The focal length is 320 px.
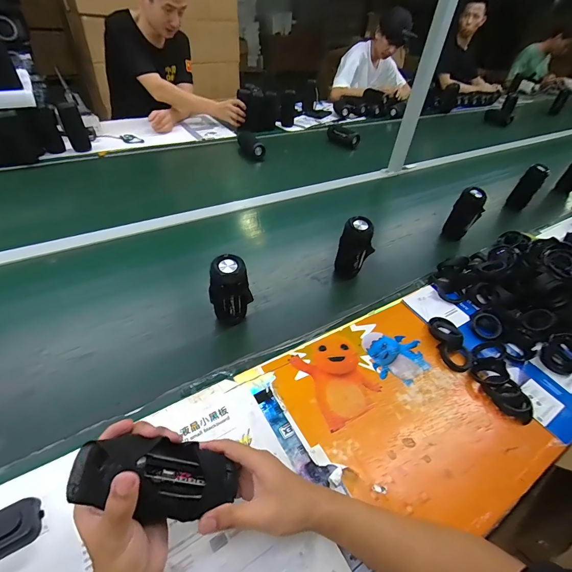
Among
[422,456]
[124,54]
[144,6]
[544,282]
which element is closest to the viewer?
[422,456]

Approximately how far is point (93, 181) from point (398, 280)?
4.616ft

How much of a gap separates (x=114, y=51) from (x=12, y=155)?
2.605 ft

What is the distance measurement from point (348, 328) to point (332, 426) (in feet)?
0.697

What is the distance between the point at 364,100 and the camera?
6.298 ft

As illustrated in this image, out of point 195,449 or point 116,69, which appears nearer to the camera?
point 195,449

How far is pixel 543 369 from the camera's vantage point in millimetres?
635

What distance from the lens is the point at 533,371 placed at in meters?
0.632

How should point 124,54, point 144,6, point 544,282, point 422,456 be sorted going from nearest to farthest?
point 422,456 < point 544,282 < point 144,6 < point 124,54

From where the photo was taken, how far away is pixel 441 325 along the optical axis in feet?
2.230

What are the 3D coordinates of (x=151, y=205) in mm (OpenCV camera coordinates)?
(-677, -407, 1629)

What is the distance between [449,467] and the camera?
0.497 metres

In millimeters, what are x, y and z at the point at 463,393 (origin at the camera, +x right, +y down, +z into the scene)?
(324, 196, 590)

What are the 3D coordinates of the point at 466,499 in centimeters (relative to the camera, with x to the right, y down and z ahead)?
(26.0, 30.8, 46.8)

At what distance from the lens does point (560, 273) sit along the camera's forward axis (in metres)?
0.680

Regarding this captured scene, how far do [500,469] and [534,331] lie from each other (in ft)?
1.008

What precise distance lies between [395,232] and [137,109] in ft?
4.847

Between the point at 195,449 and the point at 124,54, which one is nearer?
the point at 195,449

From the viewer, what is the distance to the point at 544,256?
0.727m

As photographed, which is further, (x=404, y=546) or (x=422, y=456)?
(x=422, y=456)

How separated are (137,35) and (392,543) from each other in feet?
6.334

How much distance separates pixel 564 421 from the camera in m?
0.563

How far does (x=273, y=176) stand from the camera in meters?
1.528
